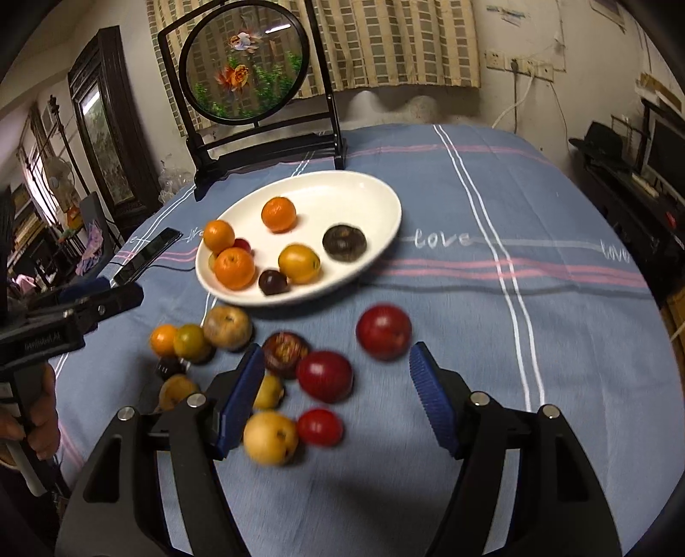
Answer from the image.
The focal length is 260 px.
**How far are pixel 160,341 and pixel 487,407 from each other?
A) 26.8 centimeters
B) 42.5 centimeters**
A) 26.8 centimeters

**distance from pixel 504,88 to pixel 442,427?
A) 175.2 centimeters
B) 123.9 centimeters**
B) 123.9 centimeters

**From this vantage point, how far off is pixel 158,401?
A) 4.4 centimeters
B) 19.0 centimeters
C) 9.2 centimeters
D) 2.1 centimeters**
B) 19.0 centimeters

